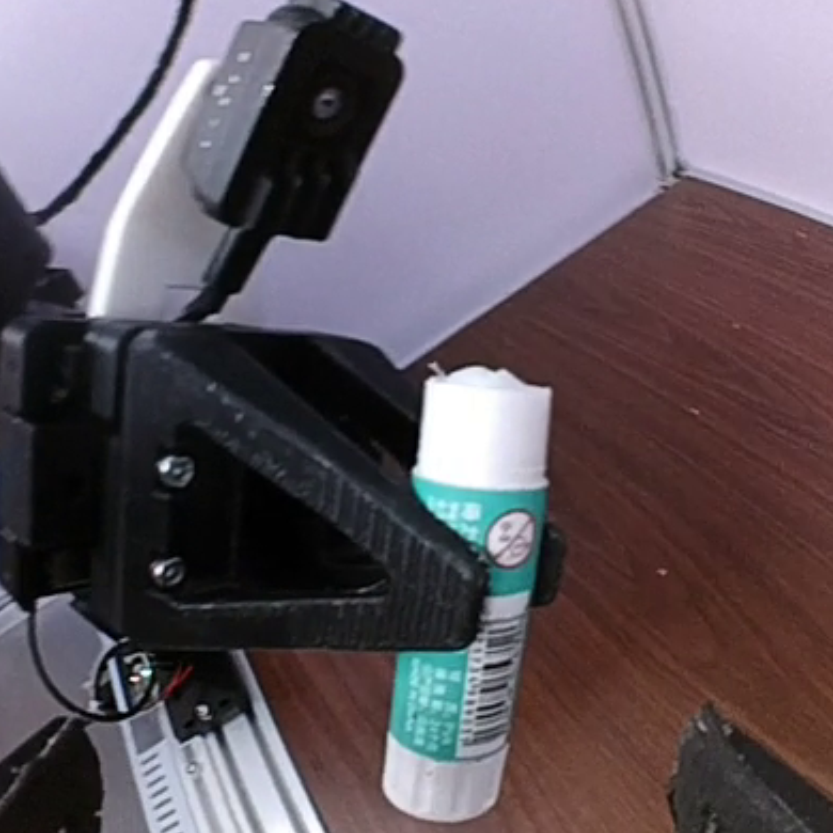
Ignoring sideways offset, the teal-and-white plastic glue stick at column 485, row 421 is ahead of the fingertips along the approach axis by 0.037 m.
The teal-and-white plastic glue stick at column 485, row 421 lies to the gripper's right.
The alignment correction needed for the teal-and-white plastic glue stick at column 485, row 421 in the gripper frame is 0.015 m to the right and 0.037 m up.
